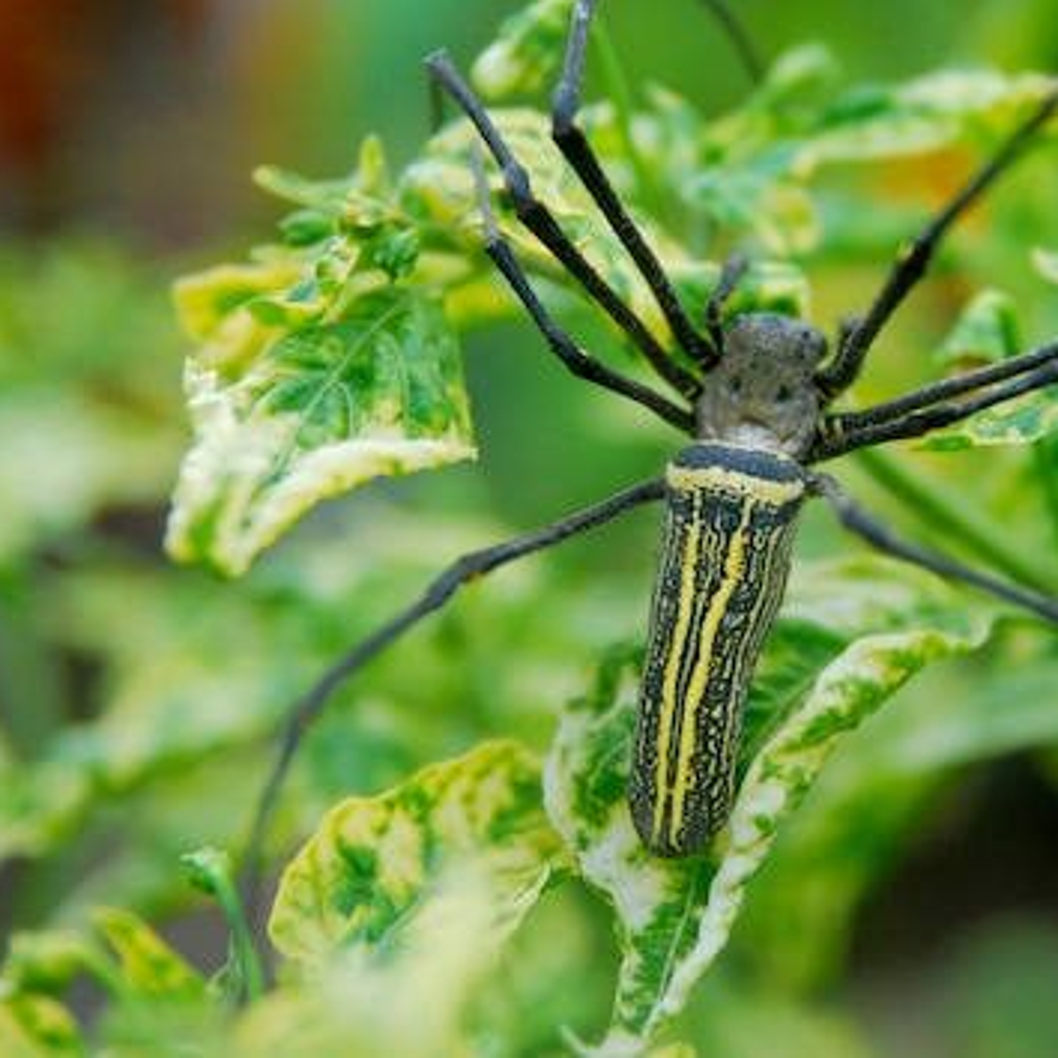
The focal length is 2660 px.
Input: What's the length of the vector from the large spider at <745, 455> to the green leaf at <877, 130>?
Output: Around 31mm, point to point.
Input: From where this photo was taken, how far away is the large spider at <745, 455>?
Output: About 199mm.
